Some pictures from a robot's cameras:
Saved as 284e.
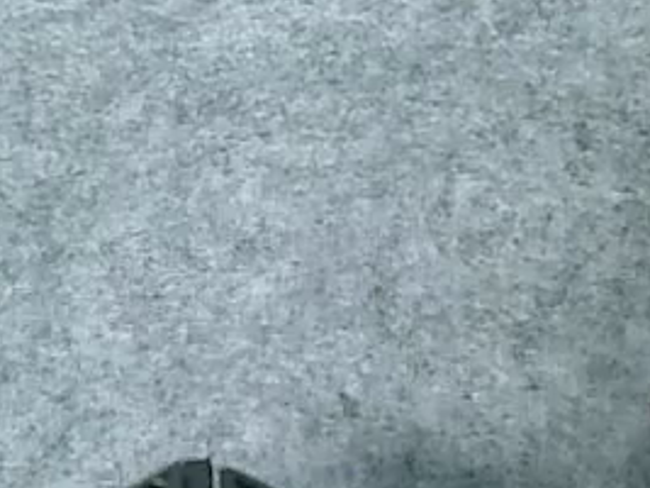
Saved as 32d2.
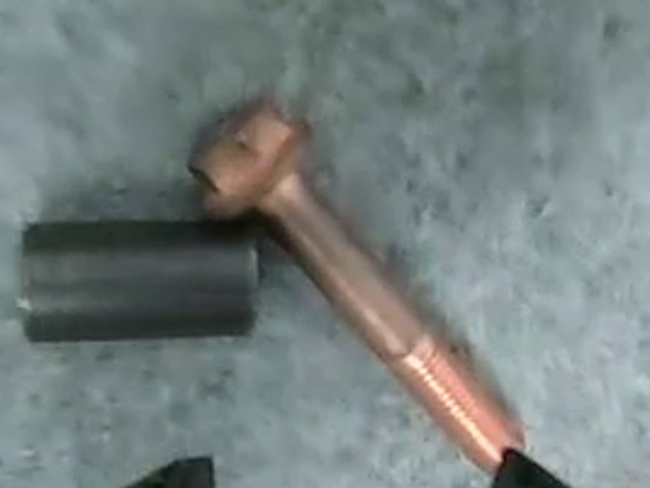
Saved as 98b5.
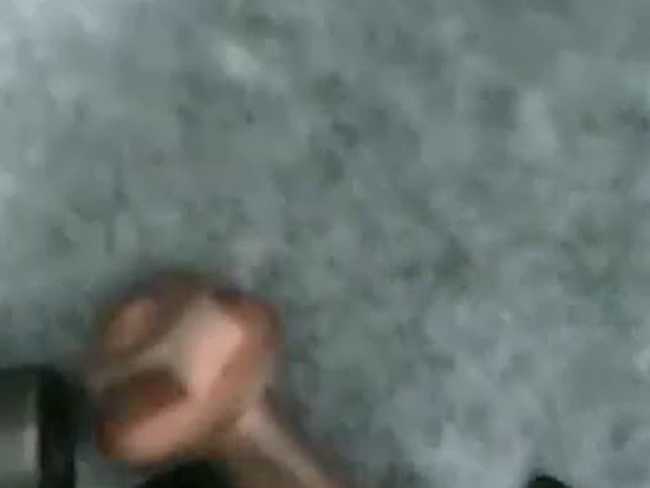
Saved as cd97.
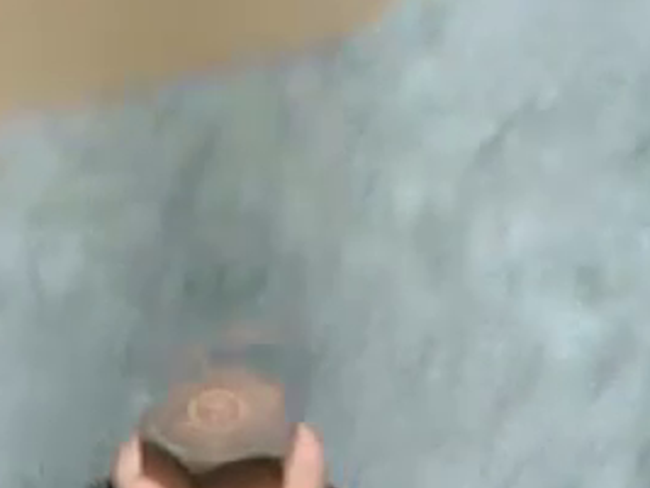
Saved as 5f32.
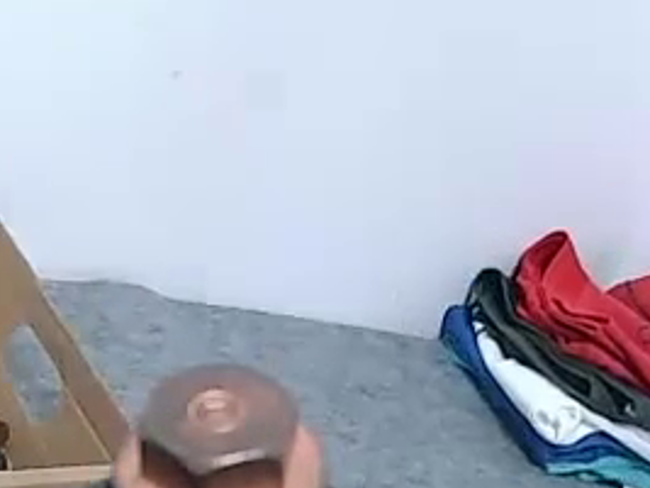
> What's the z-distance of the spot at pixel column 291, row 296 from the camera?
The camera sees the spot at pixel column 291, row 296 at a depth of 27 inches.
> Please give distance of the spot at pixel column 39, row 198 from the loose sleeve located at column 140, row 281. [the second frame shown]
A string stretched from the spot at pixel column 39, row 198 to the loose sleeve located at column 140, row 281 would measure 1 inch.
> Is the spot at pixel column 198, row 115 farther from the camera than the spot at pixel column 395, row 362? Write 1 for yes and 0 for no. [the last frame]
0
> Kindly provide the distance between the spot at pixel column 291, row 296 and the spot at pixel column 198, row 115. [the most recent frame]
In the real scene, the spot at pixel column 291, row 296 and the spot at pixel column 198, row 115 are separated by 6 inches, point to point.
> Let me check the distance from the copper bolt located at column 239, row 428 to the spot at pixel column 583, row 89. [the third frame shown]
The copper bolt located at column 239, row 428 and the spot at pixel column 583, row 89 sit about 2 inches from each other.
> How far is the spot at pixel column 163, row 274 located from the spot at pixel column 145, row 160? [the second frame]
Straight-line distance, the spot at pixel column 163, row 274 to the spot at pixel column 145, row 160: 1 inch.
